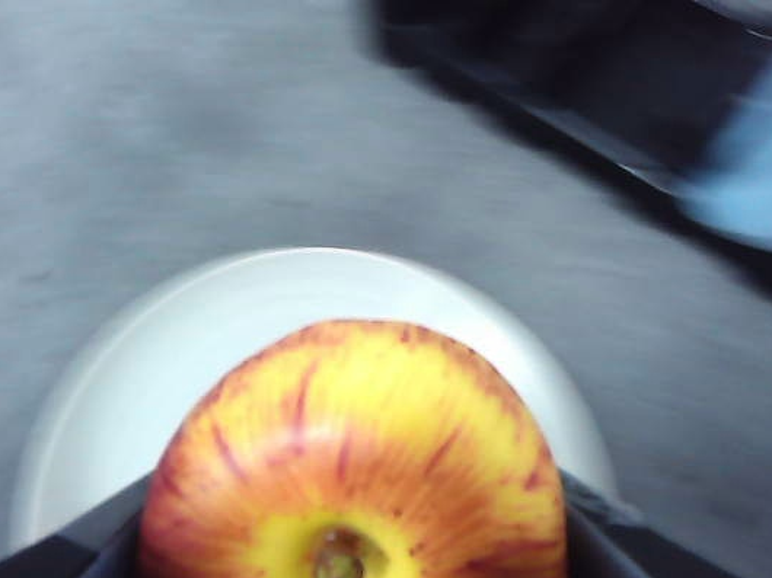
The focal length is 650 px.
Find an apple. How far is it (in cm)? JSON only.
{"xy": [360, 491], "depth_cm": 9.7}
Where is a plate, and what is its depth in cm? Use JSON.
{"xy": [123, 396], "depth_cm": 27.9}
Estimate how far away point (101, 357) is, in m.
0.288
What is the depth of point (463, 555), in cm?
9.7
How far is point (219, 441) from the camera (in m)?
0.104
